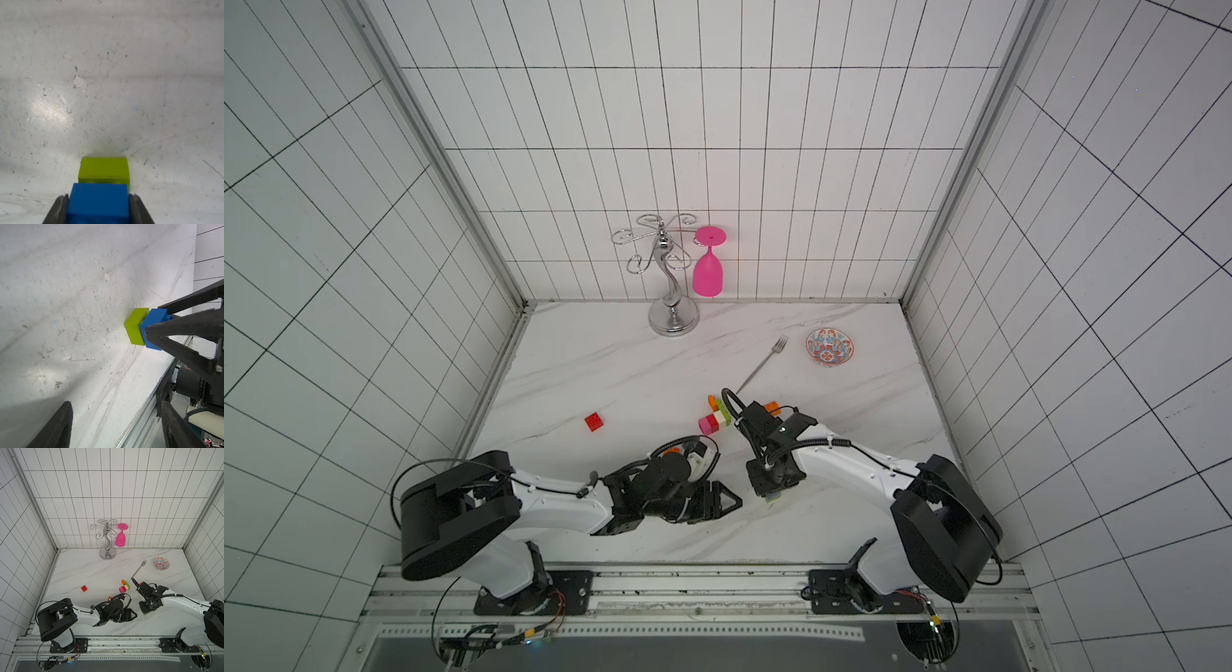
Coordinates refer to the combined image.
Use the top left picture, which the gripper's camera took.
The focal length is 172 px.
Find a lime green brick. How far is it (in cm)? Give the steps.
Location: (104, 169)
Endpoints: (80, 166), (129, 174)
Apparent span = √((129 − 80)² + (174 − 166)²) = 50 px
Real span ≈ 3.1 cm
Depth = focal length × real span ÷ apparent span = 172 × 3.1 ÷ 50 = 10.7 cm
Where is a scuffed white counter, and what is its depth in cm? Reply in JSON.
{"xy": [45, 48], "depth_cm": 9.9}
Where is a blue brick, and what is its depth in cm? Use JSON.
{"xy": [98, 206], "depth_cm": 8.5}
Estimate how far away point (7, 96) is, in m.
0.109
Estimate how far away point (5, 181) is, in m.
0.131
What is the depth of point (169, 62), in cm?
9.8
